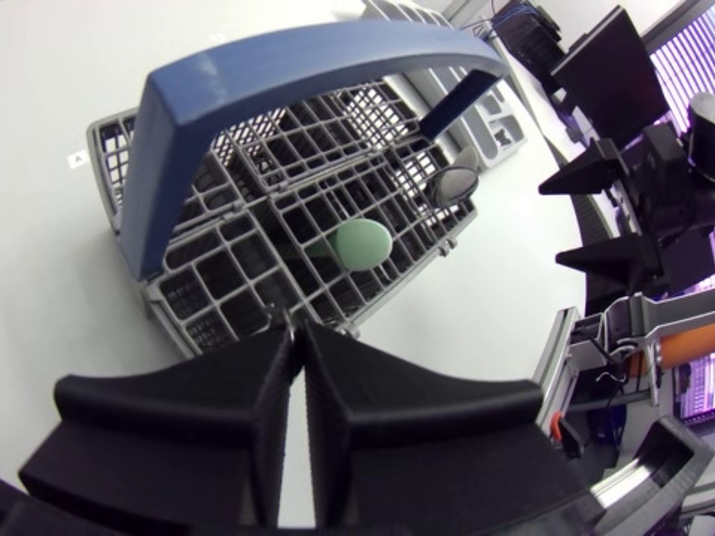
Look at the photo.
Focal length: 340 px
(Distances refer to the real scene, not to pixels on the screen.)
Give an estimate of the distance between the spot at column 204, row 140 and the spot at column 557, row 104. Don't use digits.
one hundred sixty-one centimetres
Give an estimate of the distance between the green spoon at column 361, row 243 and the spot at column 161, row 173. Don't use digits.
ten centimetres
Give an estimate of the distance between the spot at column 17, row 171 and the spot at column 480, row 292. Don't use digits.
fifty-one centimetres
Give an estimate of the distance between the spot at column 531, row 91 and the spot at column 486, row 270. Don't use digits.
ninety-seven centimetres
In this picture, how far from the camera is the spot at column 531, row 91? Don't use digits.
one hundred centimetres
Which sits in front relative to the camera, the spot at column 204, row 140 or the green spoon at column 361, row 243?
the spot at column 204, row 140
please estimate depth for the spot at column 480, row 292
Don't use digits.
forty-two centimetres
